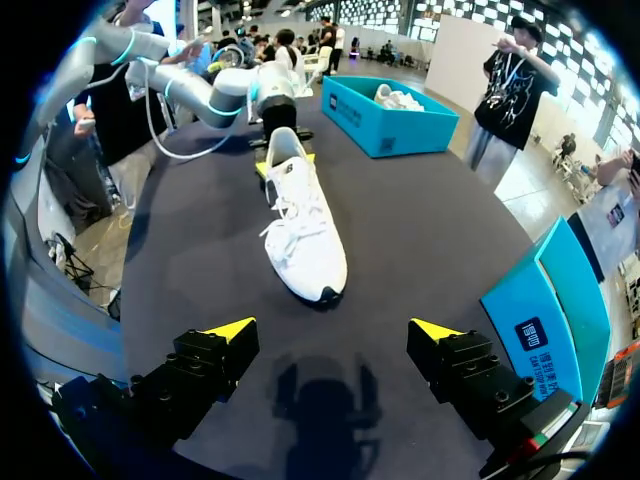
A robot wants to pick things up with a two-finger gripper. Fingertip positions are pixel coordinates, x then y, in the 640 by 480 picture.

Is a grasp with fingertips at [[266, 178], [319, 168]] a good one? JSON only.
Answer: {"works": false, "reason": "off_balance"}

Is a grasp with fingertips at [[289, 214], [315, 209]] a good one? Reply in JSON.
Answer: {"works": false, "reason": "too_narrow"}

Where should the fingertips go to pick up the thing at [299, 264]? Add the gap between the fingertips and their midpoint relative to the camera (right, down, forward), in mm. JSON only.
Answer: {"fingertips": [[273, 217], [332, 210]], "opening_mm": 84, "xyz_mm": [-44, -46, 294]}

